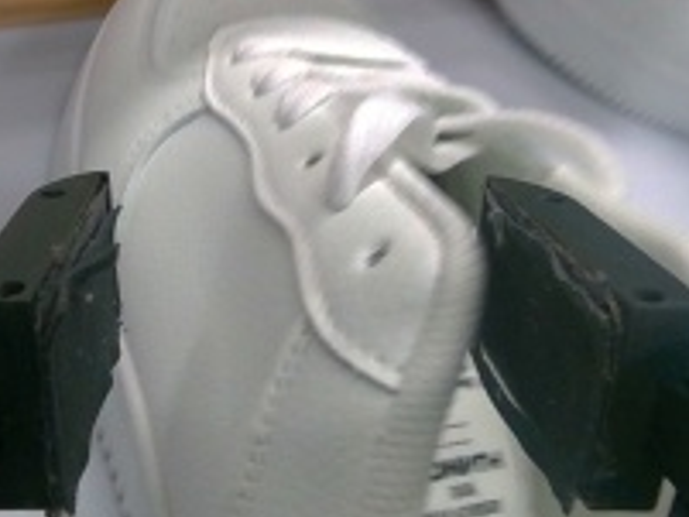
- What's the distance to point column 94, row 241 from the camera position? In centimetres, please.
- Around 9.1 cm.
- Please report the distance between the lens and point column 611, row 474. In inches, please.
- Around 3.4 in.
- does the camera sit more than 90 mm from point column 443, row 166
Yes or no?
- Yes.
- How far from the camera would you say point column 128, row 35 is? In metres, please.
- Around 0.179 m.
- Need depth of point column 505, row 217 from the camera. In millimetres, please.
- Around 103 mm.
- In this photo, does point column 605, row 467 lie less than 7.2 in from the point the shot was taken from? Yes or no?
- Yes.
